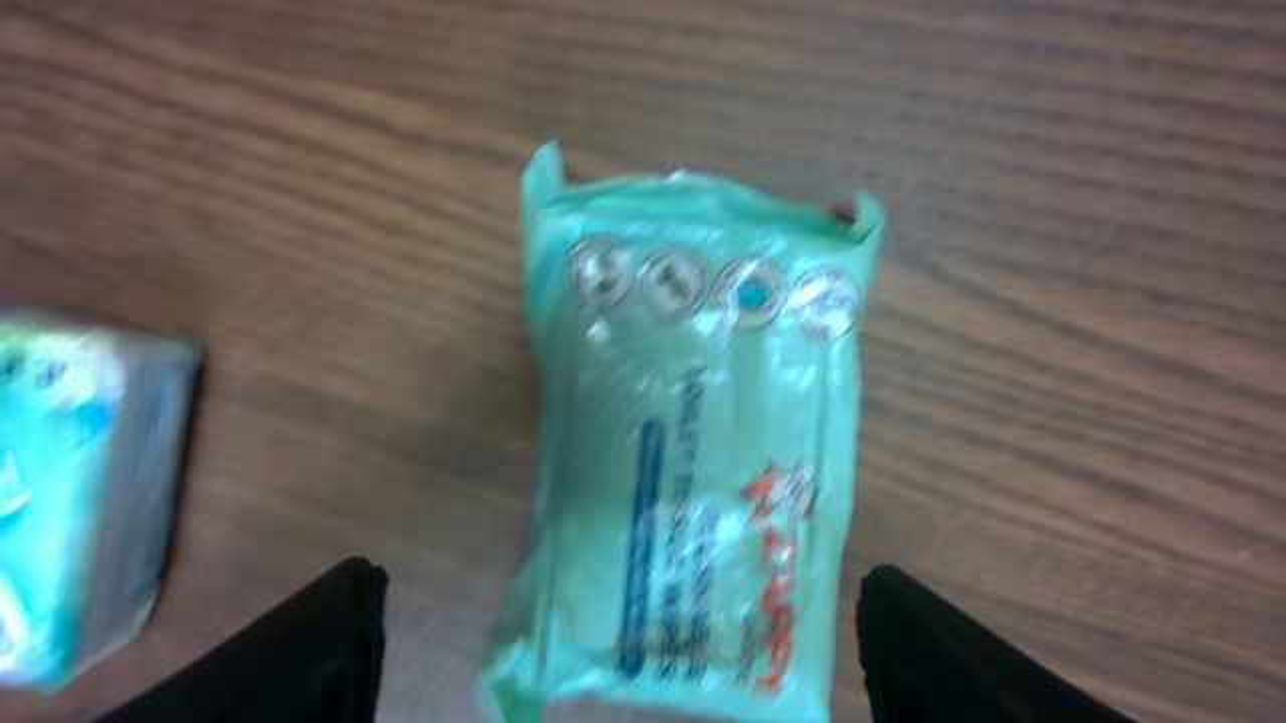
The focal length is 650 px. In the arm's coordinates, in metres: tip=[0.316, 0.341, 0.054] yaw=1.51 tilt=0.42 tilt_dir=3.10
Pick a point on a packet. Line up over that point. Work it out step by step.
Packet: pixel (95, 382)
Where the gripper would land: (638, 541)
Error right in the picture ≈ -0.110 m
Error up in the picture ≈ 0.029 m
Picture right, in the arm's axes = (cos(yaw), sin(yaw)) = (cos(1.51), sin(1.51)) = (0.061, 0.998)
Picture up, in the arm's axes = (-sin(yaw), cos(yaw)) = (-0.998, 0.061)
Move = error right × picture right + error up × picture up = -0.110 × (0.061, 0.998) + 0.029 × (-0.998, 0.061) = (-0.036, -0.108) m
Goal = tip + move = (0.316, 0.341) + (-0.036, -0.108) = (0.280, 0.233) m
Distance to move = √((-0.036)² + (-0.108)²) = 0.114 m
Lined up before moving (within 0.02 m)? 0.114 ≥ 0.02, so no
